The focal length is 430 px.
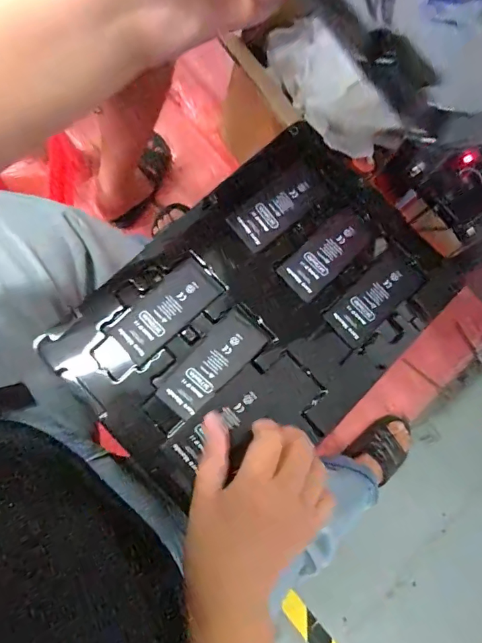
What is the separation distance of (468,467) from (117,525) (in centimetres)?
99.7

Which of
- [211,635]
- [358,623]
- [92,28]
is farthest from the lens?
[358,623]

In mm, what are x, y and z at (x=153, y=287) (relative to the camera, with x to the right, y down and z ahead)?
(-77, -30, 381)

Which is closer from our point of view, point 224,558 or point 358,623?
point 224,558

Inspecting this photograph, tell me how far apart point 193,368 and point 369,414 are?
737mm

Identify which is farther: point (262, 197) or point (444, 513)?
point (444, 513)

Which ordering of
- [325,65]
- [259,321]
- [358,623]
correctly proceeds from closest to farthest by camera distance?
[259,321] < [325,65] < [358,623]

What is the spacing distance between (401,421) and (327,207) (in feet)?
2.419

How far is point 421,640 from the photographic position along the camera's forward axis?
912 millimetres

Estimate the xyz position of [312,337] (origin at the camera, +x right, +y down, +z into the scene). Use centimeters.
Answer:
(6.4, 1.4, 38.5)

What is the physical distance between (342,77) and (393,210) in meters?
0.460

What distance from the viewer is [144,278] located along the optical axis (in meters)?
0.380

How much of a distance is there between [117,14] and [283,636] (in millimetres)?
1074

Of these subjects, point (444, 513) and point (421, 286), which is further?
point (444, 513)

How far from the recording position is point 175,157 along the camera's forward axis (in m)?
1.050

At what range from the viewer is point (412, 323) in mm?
403

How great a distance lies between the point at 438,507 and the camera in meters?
1.019

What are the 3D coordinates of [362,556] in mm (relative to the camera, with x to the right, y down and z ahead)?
(272, 525, 962)

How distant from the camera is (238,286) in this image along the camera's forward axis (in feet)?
1.278

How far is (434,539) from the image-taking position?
986mm

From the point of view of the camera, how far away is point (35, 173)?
1002 millimetres

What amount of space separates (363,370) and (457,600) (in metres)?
0.878

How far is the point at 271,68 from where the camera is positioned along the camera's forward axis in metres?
0.815
